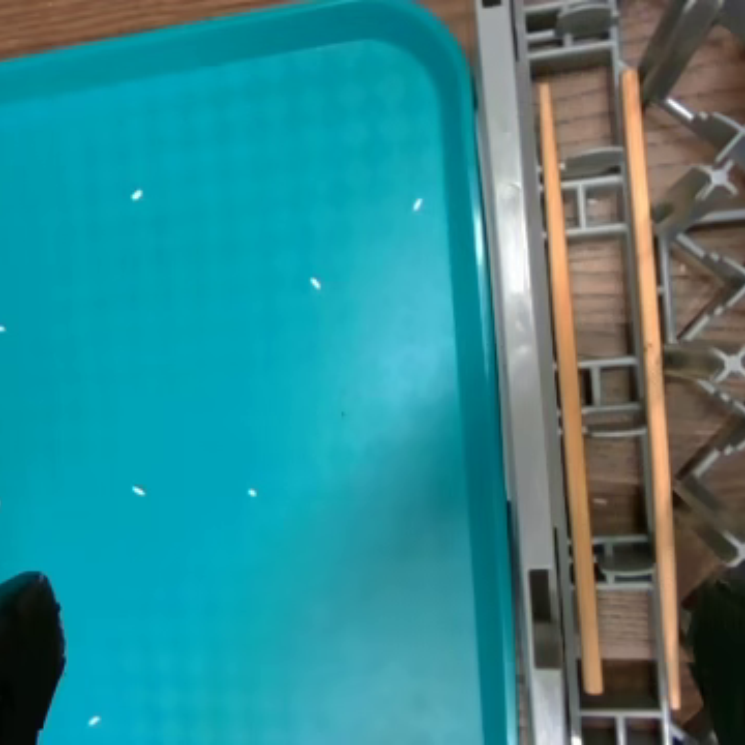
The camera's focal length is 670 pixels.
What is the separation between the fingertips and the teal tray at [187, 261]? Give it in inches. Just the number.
9.9

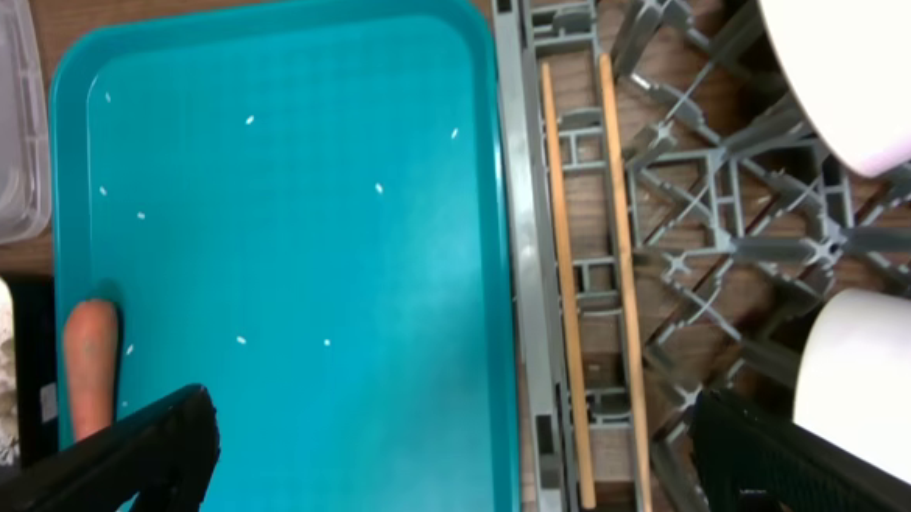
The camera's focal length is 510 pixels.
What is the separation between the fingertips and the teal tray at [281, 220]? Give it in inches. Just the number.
10.0

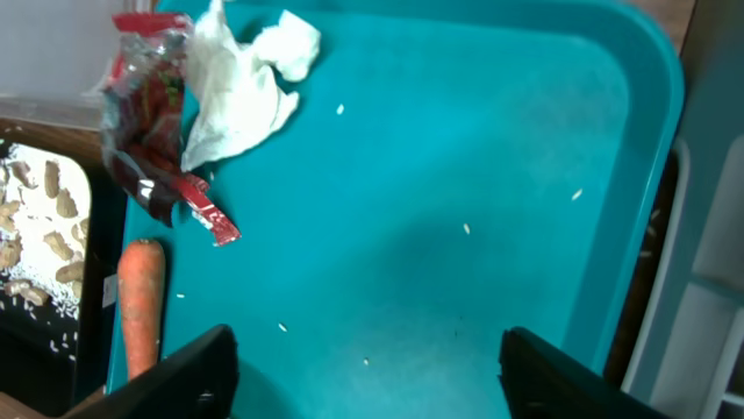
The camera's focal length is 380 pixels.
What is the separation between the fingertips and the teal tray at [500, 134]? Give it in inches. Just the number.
5.6

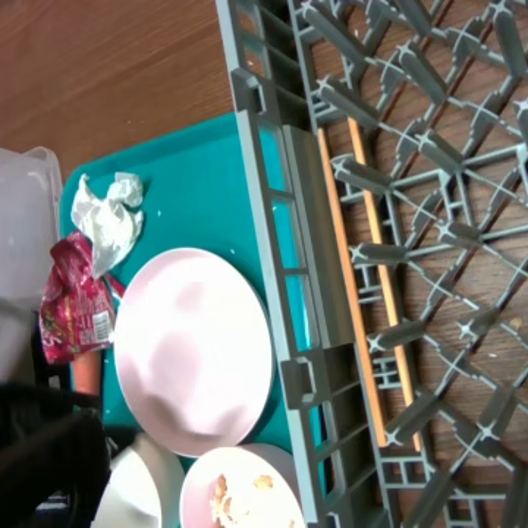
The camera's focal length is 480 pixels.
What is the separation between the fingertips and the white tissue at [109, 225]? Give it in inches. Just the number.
17.1

